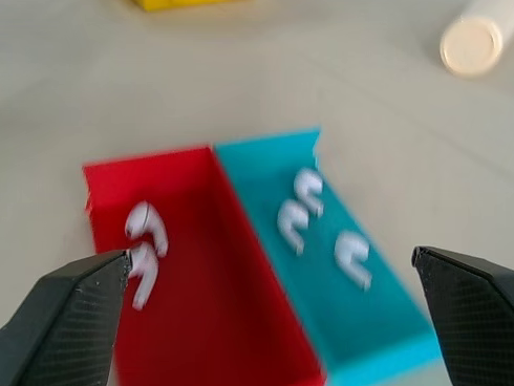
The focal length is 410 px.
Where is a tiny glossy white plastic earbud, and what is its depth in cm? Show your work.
Pixel: (351, 248)
Edge pixels: (336, 262), (367, 259)
Size in the image = sqrt((367 - 336)^2 + (262 - 259)^2) = 31 px
Physical size ≈ 1.9 cm
Depth = focal length * physical size / size in the image = 410 * 1.9 / 31 = 25.1 cm
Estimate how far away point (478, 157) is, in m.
0.337
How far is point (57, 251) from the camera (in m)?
0.229
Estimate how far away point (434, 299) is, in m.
0.096
